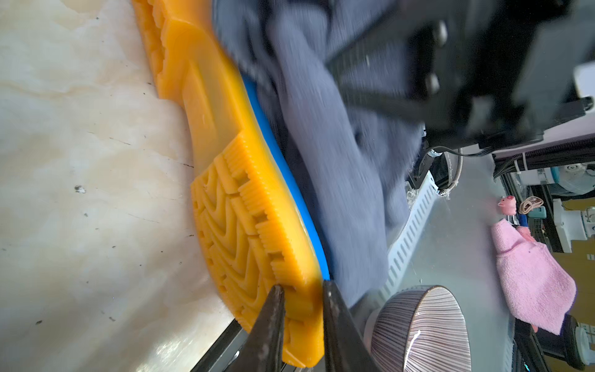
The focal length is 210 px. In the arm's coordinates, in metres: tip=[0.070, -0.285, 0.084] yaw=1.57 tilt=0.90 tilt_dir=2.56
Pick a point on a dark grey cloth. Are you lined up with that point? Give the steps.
Dark grey cloth: pixel (350, 150)
Going straight down, the gripper lands at: (299, 296)
Gap right in the picture ≈ 0.011 m
Gap up in the picture ≈ 0.060 m
Picture right, in the arm's axes = (cos(yaw), sin(yaw)) = (cos(1.57), sin(1.57)) = (0.001, 1.000)
Picture up, in the arm's axes = (-sin(yaw), cos(yaw)) = (-1.000, 0.001)
Move = gap right · picture right + gap up · picture up = 0.011 · (0.001, 1.000) + 0.060 · (-1.000, 0.001) = (-0.060, 0.011) m
Target = tip + move = (0.070, -0.285) + (-0.060, 0.011) = (0.010, -0.274) m
Length of the move = √((-0.060)² + 0.011²) = 0.061 m
Lined up (within 0.02 m)? 0.061 ≥ 0.02, so no
